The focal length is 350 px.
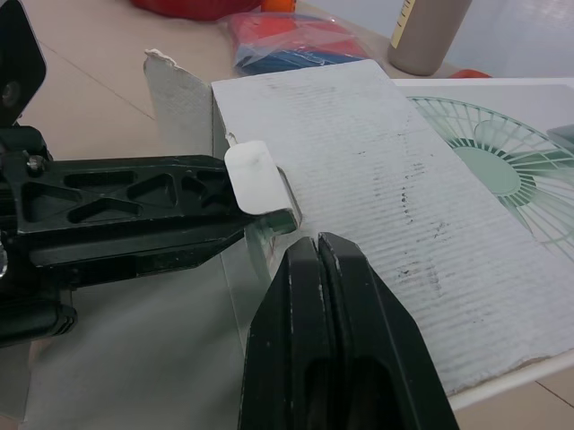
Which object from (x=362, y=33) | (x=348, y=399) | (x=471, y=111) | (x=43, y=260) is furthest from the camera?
(x=362, y=33)

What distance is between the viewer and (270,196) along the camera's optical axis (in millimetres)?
107

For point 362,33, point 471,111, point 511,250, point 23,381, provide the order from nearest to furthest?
point 511,250 → point 23,381 → point 471,111 → point 362,33

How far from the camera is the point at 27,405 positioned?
5.14 inches

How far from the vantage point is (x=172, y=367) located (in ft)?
0.478

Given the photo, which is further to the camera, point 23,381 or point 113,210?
point 23,381

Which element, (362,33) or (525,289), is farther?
(362,33)

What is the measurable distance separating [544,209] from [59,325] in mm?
180

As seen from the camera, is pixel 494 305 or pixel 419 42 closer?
pixel 494 305

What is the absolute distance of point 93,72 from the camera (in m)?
0.306

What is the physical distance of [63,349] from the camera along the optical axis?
0.145 metres

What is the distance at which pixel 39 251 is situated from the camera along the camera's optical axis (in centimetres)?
8.8

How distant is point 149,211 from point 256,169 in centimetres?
3.6

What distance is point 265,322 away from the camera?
0.065 m

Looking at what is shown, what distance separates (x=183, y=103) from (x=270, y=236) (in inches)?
3.18

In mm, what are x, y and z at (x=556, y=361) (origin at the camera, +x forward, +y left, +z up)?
(89, -69, -37)

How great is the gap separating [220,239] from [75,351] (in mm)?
94

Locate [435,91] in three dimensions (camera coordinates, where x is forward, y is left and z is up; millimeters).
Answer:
(174, -74, 62)

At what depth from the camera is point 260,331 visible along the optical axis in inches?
2.49

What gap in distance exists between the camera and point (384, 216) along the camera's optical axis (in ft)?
0.378

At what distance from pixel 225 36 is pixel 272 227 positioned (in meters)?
0.375

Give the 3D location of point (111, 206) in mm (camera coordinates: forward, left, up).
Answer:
(95, 48, 3)

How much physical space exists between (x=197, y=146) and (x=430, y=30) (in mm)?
370
